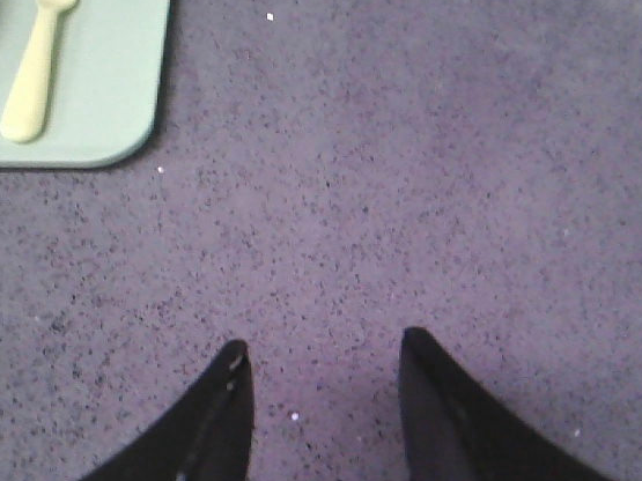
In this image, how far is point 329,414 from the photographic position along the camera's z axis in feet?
0.88

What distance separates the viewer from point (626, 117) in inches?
14.45

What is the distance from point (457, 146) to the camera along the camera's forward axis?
346 millimetres

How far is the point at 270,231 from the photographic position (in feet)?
1.02

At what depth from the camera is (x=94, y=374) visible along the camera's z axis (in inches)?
10.58

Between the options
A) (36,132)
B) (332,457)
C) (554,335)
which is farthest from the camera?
(36,132)

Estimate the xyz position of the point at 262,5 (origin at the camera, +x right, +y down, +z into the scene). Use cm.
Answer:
(-4.1, -16.3, 39.2)

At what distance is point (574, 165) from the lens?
34.6cm

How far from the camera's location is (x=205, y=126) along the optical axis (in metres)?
0.34

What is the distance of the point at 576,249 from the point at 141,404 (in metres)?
0.24

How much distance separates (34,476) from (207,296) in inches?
4.15

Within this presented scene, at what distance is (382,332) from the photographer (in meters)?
0.29

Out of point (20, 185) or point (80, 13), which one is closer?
point (20, 185)

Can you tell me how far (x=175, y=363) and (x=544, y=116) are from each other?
26.8 cm

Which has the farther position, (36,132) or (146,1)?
(146,1)

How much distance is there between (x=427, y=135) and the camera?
1.143ft

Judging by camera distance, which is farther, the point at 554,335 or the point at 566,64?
the point at 566,64

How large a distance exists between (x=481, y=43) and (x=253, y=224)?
210mm

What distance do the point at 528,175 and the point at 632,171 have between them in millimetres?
65

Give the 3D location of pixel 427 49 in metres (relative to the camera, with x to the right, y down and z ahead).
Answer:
(0.072, -0.130, 0.383)

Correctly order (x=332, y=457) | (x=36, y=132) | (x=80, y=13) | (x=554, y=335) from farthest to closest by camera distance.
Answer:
(x=80, y=13), (x=36, y=132), (x=554, y=335), (x=332, y=457)

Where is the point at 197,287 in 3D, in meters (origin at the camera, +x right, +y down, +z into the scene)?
(-0.063, 0.024, 0.292)

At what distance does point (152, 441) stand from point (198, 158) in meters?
0.27
